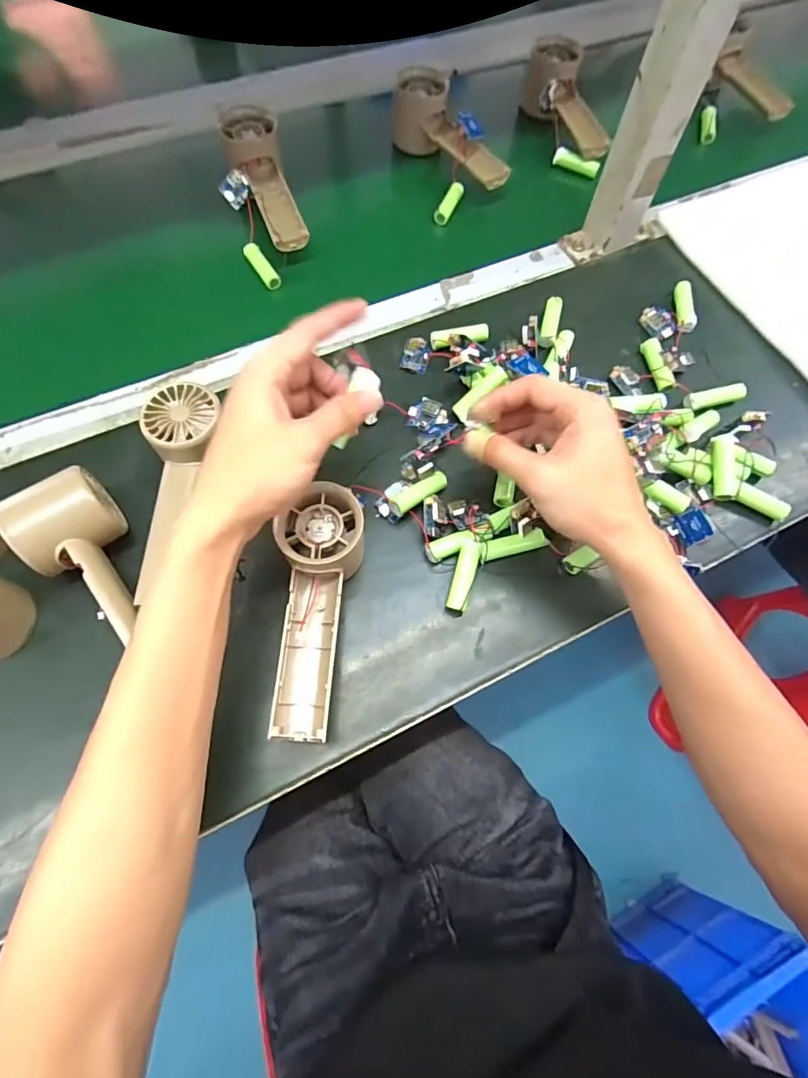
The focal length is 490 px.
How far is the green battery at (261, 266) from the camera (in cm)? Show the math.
Edge pixels: (246, 244), (277, 289)
Actual size ≈ 5.1 cm
Size in the image = √((277 − 246)² + (289 − 244)²) = 55 px
Depth = focal length × actual size / size in the image = 490 × 5.1 / 55 = 45.4 cm
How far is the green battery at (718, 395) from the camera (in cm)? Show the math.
Edge pixels: (683, 404), (747, 391)
Actual size ≈ 5.5 cm
Size in the image = √((747 − 683)² + (404 − 391)²) = 65 px
Depth = focal length × actual size / size in the image = 490 × 5.5 / 65 = 41.5 cm
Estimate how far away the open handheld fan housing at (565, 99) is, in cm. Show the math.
Edge pixels: (550, 36), (588, 160)
Actual size ≈ 14.1 cm
Size in the image = √((588 − 550)² + (160 − 36)²) = 130 px
Depth = focal length × actual size / size in the image = 490 × 14.1 / 130 = 53.1 cm
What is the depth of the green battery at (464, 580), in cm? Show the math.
Edge pixels: (474, 539), (455, 613)
Actual size ≈ 5.4 cm
Size in the image = √((474 − 455)² + (613 − 539)²) = 76 px
Depth = focal length × actual size / size in the image = 490 × 5.4 / 76 = 34.8 cm
